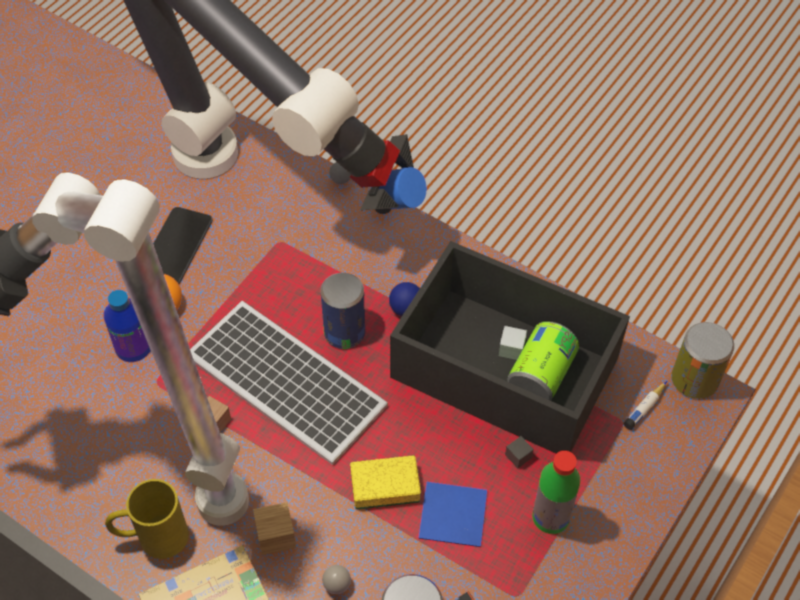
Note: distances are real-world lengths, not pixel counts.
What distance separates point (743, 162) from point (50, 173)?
70.42 inches

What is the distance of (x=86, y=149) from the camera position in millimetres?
2163

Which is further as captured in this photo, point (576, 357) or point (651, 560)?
point (576, 357)

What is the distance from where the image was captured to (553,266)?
9.585 feet

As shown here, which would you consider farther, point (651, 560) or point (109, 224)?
point (651, 560)

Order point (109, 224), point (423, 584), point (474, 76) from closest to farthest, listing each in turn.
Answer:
point (109, 224)
point (423, 584)
point (474, 76)

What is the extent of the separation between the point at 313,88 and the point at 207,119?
1.220ft

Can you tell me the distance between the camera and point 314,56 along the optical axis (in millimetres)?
3324

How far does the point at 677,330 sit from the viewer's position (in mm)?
2819

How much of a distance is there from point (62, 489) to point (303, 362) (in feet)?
1.323

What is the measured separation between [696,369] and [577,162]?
1.376 meters

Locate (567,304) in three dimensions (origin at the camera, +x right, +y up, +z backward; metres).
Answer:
(0.255, -0.007, -1.858)

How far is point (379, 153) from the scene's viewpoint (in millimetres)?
1799

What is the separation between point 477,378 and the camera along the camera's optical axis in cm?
176.7

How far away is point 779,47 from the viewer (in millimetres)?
3356

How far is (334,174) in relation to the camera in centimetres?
209.3

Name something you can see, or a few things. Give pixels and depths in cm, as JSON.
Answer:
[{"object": "bottle", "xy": [556, 494], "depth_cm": 164.7}, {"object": "block", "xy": [274, 528], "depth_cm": 169.8}]

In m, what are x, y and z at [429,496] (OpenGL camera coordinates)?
(0.043, -0.286, -1.776)
